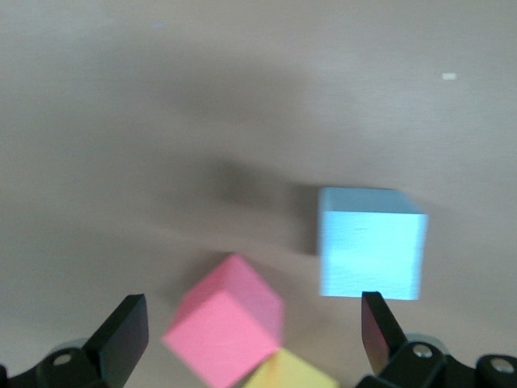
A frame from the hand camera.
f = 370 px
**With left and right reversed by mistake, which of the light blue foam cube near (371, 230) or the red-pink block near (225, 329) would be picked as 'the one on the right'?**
The red-pink block.

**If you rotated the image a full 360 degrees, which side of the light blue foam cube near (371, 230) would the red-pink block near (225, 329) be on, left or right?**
Left.

